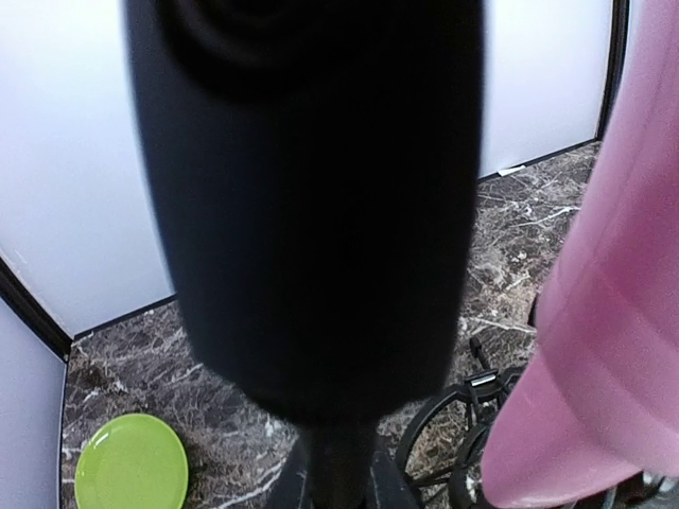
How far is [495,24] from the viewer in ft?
1.453

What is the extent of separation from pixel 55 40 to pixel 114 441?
447mm

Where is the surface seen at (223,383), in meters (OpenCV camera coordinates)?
(-0.120, 0.142, 0.378)

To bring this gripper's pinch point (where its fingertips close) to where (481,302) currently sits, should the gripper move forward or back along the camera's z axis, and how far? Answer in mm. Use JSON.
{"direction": "forward", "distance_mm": 308}

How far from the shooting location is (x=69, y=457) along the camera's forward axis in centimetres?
31.5

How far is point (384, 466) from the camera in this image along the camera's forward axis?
0.071 m

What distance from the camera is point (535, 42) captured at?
0.483 meters

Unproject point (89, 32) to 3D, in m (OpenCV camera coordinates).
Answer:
(-0.259, -0.240, 0.280)

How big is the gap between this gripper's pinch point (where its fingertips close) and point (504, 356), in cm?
31.3

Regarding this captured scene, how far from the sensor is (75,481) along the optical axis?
0.279 metres

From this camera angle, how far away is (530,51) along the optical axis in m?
0.491

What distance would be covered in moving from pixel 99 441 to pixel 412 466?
13.38 inches

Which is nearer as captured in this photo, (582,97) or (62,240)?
(62,240)

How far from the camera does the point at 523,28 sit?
45.9cm

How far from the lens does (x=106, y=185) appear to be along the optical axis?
15.31 inches

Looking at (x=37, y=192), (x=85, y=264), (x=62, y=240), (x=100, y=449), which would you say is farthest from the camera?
(x=85, y=264)

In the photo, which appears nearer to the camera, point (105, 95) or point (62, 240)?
point (105, 95)

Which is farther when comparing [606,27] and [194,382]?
[606,27]

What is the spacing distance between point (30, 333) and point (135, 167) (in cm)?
32.1

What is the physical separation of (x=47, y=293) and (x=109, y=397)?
0.200 meters

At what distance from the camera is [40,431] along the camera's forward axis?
1.154 ft

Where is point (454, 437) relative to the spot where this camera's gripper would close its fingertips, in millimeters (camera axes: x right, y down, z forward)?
(111, 113, 201)

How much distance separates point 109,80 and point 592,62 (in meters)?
0.852

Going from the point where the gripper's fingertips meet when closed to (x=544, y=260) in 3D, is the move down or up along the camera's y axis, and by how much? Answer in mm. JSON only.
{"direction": "up", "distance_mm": 48}

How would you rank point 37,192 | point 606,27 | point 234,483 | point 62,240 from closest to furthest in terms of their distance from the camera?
point 234,483, point 37,192, point 62,240, point 606,27

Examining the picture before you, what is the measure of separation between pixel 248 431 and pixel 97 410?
0.215 meters

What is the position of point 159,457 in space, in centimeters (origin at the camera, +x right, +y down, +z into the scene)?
(-17.7, 20.8, 30.8)
